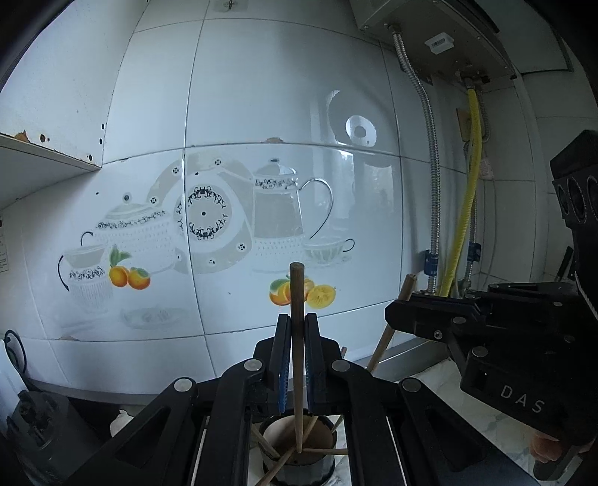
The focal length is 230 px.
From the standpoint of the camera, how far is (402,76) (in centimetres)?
31.2

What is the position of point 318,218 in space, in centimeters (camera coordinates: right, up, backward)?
(2.7, 5.7, -31.4)

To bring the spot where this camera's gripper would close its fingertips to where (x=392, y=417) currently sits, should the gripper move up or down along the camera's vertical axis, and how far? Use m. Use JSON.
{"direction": "down", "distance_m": 0.019}

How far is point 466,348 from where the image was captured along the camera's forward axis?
0.07 metres

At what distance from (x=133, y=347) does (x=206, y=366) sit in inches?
4.70

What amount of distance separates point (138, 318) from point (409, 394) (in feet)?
1.08

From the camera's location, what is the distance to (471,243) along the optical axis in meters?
0.39

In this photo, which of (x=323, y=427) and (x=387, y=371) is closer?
(x=323, y=427)

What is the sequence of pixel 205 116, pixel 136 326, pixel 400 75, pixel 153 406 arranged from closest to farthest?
pixel 153 406 < pixel 205 116 < pixel 136 326 < pixel 400 75

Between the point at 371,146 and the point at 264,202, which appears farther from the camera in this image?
the point at 371,146

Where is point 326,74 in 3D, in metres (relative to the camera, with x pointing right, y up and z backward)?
(0.042, 0.290, -0.272)

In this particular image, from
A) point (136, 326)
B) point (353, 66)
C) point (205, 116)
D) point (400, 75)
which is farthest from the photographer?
point (400, 75)

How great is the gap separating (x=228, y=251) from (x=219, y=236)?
0.89 inches

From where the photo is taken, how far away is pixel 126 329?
25.2 centimetres

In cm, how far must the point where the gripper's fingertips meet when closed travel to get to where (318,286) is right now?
20.6

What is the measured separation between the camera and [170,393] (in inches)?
2.37

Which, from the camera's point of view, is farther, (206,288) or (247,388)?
(206,288)

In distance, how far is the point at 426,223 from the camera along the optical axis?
1.258 ft

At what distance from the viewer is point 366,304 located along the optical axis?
1.216ft

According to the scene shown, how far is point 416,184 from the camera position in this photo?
14.19 inches

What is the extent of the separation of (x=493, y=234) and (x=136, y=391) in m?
0.85

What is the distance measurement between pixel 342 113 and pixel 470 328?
331mm

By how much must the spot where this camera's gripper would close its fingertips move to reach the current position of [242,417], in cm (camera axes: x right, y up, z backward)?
(-1.7, -1.2, 7.5)

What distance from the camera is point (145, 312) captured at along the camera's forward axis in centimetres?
25.9

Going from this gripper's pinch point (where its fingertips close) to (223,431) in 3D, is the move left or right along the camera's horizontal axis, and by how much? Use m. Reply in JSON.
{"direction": "left", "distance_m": 0.021}

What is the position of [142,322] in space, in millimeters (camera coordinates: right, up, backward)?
(-221, -88, -259)

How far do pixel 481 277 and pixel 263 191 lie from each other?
60.1 cm
